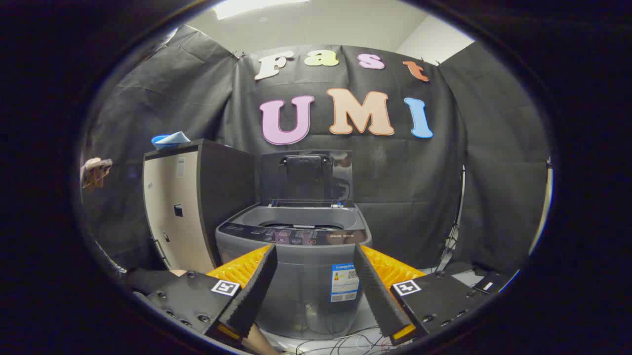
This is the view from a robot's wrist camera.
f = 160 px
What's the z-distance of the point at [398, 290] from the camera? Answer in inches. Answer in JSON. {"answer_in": 2.5}
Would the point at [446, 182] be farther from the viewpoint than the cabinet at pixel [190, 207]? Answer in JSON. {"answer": true}
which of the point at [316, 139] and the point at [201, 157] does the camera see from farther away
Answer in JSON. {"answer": "point at [316, 139]"}
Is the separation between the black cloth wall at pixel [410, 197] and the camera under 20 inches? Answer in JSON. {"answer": false}
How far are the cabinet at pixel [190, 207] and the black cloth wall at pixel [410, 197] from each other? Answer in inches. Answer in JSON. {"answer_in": 38.6}
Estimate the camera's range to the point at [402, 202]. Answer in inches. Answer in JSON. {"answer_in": 31.8}
